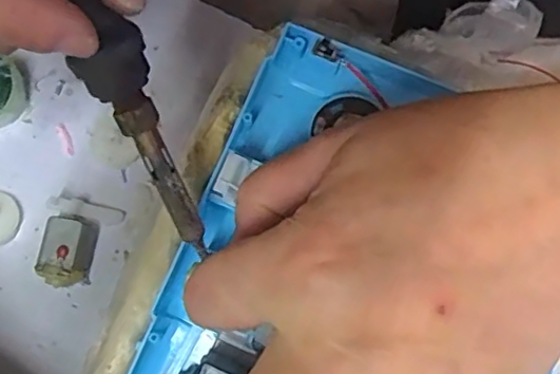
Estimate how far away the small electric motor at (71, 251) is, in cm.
25.9
